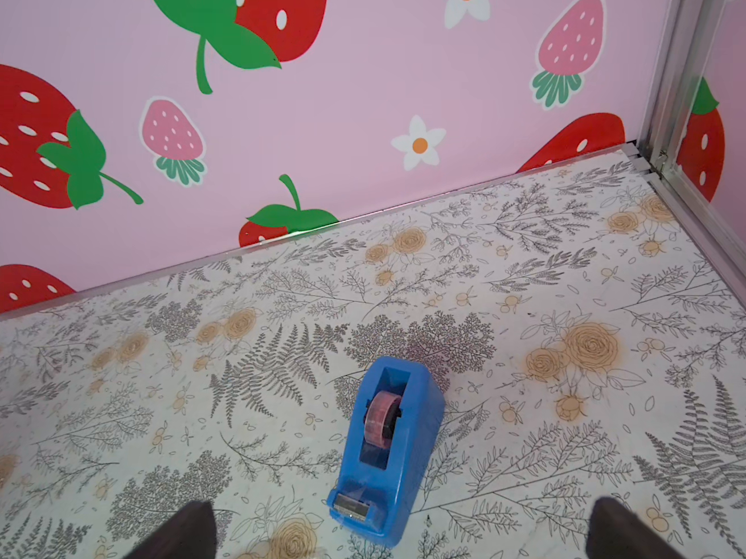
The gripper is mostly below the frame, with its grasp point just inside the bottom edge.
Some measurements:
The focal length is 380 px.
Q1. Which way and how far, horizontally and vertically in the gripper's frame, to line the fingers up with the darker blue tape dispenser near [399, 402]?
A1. left: 1 millimeter, down: 96 millimeters

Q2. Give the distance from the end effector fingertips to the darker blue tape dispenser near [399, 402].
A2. 187 millimeters

